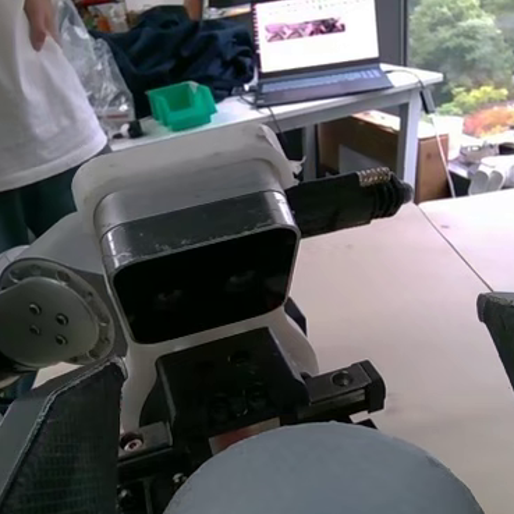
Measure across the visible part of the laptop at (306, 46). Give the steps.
Real span ≈ 28.4 cm
Edge pixels: (258, 54), (376, 36)
Span in the image = √((376 - 258)² + (54 - 36)²) = 119 px
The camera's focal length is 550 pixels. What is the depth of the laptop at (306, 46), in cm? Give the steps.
Distance from the camera = focal length · real span / span in the image = 550 · 28.4 / 119 = 131.3 cm
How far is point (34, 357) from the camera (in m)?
0.248
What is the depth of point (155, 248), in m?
0.108
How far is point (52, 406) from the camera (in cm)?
7.8
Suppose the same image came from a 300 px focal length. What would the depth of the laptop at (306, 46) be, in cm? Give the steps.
Distance from the camera = focal length · real span / span in the image = 300 · 28.4 / 119 = 71.6 cm
